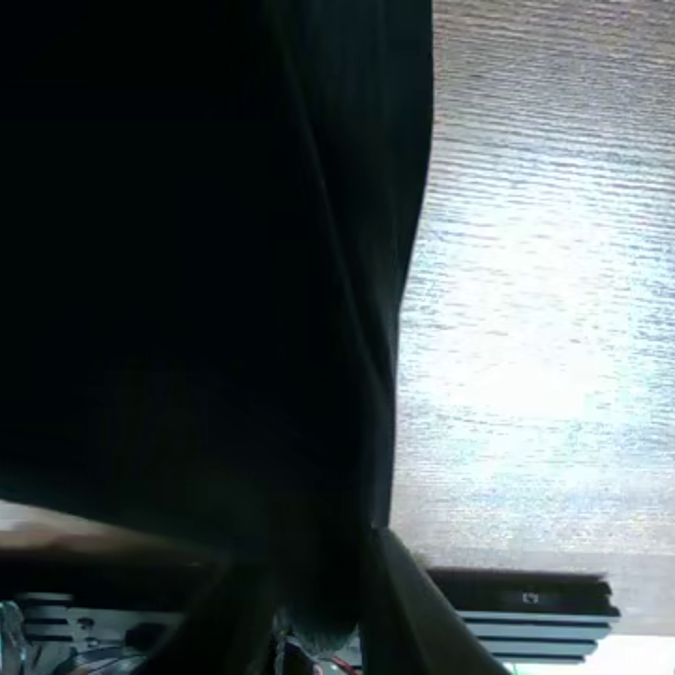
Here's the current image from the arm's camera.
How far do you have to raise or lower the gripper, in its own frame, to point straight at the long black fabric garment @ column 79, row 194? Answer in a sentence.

It's 0.034 m up.

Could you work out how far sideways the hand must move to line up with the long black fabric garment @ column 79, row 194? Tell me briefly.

Estimate: 0.074 m to the left.

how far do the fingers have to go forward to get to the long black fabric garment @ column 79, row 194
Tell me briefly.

Something like 0.113 m.

